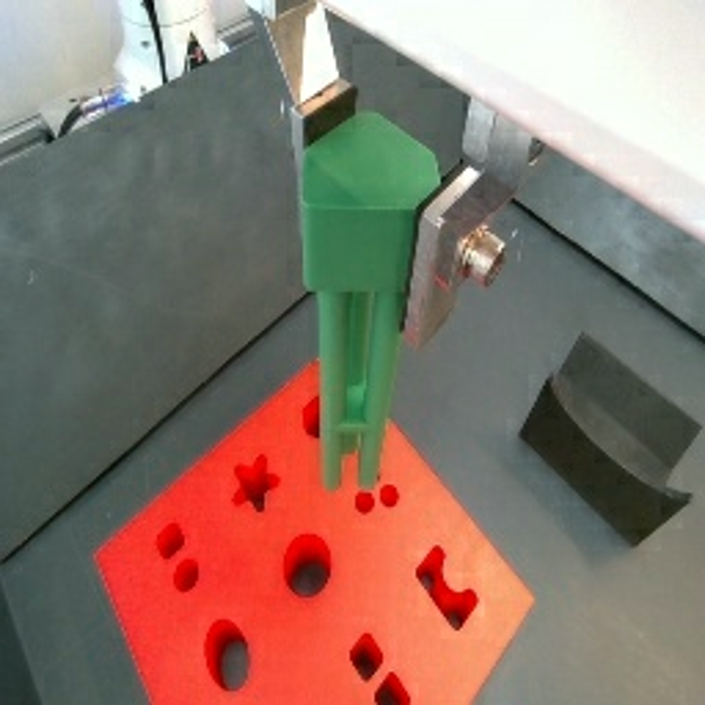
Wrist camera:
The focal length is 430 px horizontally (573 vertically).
red block pixel: (262, 565)
the spot at pixel (72, 598) depth estimate: 345 millimetres
depth of the spot at pixel (64, 494): 375 millimetres
